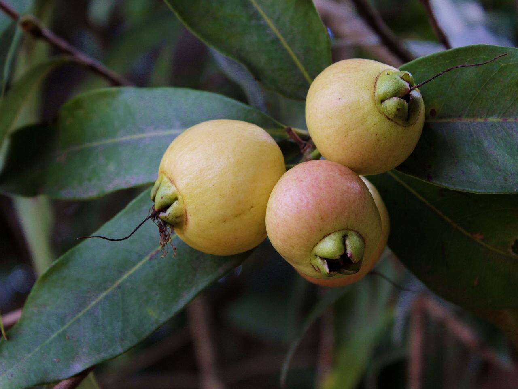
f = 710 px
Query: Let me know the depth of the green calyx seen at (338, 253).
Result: 19.7 cm
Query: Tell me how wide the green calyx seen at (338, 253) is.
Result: 1.6 cm
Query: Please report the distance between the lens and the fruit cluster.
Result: 19.9 cm
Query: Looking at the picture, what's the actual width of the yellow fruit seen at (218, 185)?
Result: 4.0 cm
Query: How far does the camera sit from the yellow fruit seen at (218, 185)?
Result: 20.6 cm
